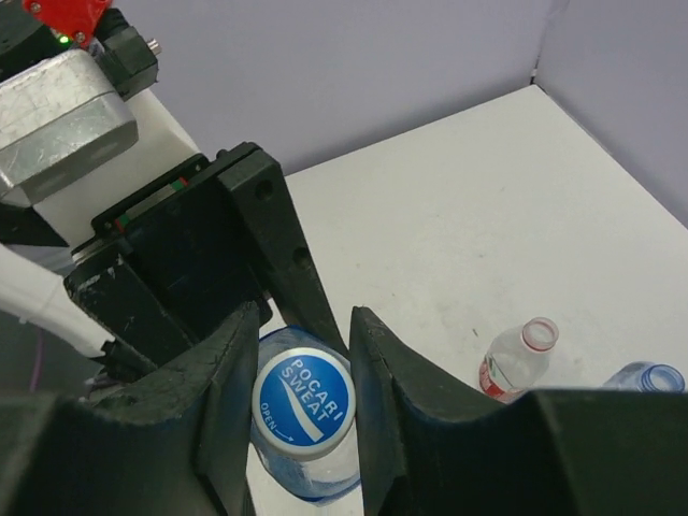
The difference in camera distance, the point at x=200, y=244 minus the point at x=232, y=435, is 8.2 centimetres.
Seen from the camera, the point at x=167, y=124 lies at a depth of 16.1 centimetres.
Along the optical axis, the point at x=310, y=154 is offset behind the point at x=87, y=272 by 67.7 centimetres.
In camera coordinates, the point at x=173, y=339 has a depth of 17.6 centimetres.
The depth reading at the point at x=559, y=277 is 67.9 centimetres.
